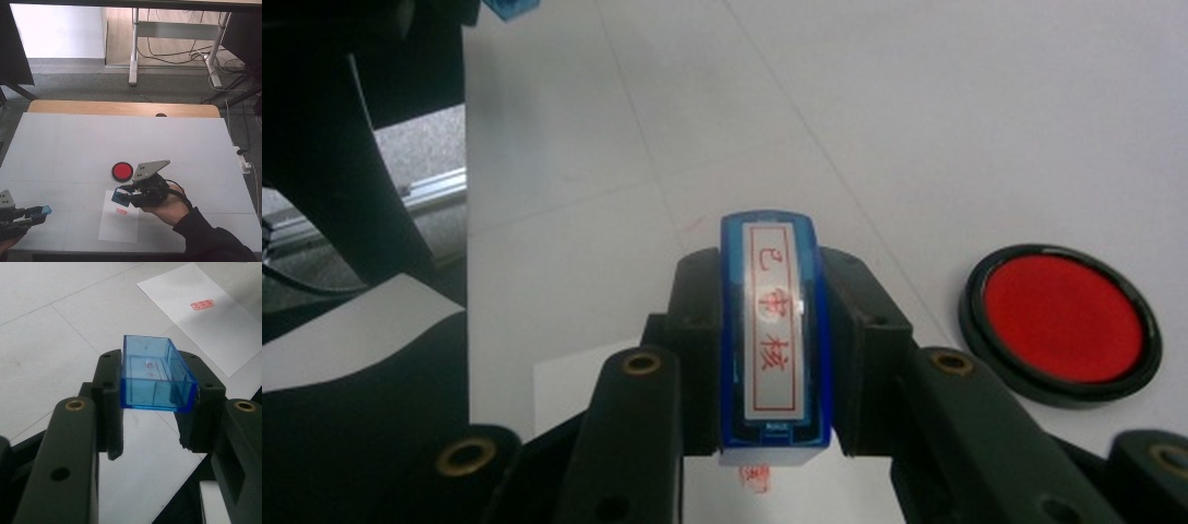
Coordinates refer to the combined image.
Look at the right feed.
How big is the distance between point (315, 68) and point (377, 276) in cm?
20.3

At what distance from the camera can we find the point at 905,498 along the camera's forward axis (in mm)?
73

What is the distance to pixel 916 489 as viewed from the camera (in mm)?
70

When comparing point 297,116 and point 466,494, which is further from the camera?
point 297,116

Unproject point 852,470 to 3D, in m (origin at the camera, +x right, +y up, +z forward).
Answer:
(0.047, -0.076, 0.173)

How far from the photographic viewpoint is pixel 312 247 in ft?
3.946

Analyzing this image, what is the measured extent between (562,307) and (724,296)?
0.156 metres

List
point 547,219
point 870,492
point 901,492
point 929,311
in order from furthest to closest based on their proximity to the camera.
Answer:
point 547,219 > point 929,311 > point 870,492 > point 901,492

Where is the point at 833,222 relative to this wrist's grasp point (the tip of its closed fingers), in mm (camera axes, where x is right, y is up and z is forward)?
(46, 29, 124)

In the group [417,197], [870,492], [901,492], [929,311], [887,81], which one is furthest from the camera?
[417,197]

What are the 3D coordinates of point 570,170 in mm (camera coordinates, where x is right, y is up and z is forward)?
(-88, 53, 274)

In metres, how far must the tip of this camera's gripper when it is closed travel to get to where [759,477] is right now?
0.094

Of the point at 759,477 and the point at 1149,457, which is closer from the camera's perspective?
the point at 1149,457

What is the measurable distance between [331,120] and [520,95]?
13.2 centimetres

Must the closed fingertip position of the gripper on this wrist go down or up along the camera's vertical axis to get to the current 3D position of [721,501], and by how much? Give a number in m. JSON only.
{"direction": "down", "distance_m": 0.078}

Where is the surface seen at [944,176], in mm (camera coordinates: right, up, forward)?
(115, 45, 246)

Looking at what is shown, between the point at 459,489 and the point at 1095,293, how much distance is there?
0.225 metres

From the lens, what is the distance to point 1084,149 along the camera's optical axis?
9.71 inches

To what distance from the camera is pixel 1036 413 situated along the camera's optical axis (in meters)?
0.177

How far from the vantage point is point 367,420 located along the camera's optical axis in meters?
0.217

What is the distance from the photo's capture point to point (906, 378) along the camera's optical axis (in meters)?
0.072

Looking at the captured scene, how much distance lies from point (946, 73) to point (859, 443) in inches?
11.08

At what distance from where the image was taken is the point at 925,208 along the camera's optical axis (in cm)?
23.5

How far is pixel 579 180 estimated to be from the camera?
0.882ft

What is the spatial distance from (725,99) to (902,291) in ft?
0.534

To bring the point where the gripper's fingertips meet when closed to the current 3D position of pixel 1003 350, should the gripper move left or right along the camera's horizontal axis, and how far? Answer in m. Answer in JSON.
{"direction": "right", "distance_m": 0.097}

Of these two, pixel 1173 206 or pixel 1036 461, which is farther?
pixel 1173 206
